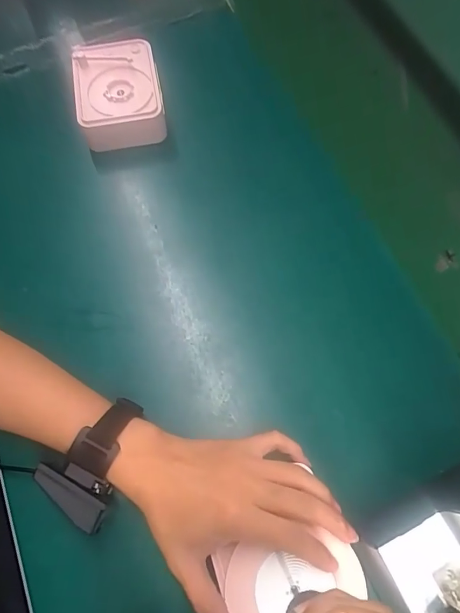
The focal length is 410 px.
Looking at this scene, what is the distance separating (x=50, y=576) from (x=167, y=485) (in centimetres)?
13.4

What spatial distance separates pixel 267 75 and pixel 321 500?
0.766 m

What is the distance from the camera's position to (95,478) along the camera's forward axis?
34.2 centimetres

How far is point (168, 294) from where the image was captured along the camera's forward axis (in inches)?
17.21

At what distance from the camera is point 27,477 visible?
36.5 cm

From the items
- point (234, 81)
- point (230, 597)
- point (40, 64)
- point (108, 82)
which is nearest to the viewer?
point (230, 597)

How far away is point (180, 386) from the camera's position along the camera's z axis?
0.402 m

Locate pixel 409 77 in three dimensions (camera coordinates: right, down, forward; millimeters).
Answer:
(324, -413, 746)

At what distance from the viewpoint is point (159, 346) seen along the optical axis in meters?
0.417

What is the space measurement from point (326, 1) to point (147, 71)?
51.6cm

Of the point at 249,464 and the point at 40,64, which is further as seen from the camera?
the point at 40,64

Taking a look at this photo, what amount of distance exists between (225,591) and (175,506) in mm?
72

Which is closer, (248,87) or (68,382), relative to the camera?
(68,382)

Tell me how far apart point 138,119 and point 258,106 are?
522 millimetres

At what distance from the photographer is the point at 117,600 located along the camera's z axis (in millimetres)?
333

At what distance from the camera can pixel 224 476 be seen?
31.4 cm

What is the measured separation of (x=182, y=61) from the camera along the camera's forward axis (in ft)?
2.426

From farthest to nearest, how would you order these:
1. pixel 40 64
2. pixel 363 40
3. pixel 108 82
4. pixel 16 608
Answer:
pixel 363 40, pixel 40 64, pixel 108 82, pixel 16 608

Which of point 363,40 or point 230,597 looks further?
point 363,40

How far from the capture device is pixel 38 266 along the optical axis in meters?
0.557

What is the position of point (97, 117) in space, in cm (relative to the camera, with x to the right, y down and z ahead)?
(-15.0, -21.4, 46.7)

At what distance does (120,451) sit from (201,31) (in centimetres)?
61.8

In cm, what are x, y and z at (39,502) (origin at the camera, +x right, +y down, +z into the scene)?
(-16.6, 17.0, 36.0)
